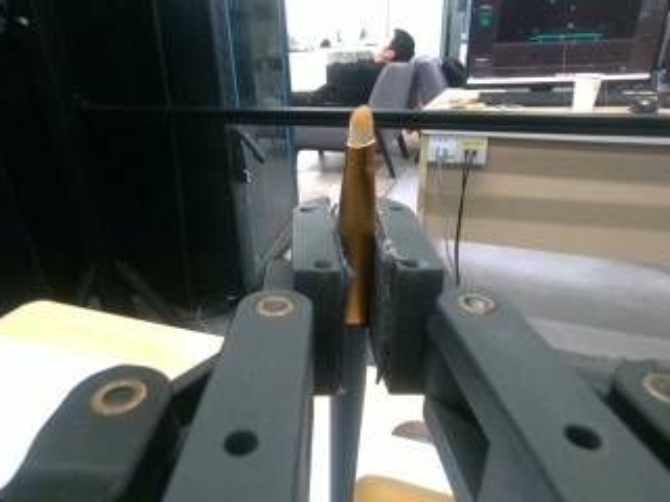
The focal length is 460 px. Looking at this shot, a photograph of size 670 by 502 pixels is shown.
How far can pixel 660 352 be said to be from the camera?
1.56 m

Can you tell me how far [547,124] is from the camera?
3.080 feet

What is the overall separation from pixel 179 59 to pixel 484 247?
167.4cm

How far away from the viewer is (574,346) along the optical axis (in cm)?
160.3

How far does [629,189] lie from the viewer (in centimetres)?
129.2

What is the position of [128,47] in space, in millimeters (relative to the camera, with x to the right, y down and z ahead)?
(-557, -551, 1197)

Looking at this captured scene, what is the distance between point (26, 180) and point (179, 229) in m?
0.45

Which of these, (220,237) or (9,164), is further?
(220,237)

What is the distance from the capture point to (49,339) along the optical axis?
20.65 inches

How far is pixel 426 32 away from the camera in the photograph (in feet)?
12.47

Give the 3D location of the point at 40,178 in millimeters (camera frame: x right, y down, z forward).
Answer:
(-876, -215, 1309)

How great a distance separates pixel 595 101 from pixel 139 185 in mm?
1413

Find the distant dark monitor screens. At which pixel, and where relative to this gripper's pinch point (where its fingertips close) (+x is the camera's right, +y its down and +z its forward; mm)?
(564,32), offset (736, -715, 1382)

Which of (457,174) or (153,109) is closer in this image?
(153,109)

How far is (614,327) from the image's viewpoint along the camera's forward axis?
1.69 m

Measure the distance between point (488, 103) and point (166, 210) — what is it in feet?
3.46

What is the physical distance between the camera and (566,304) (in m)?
1.83

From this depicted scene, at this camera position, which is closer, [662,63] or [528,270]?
[662,63]
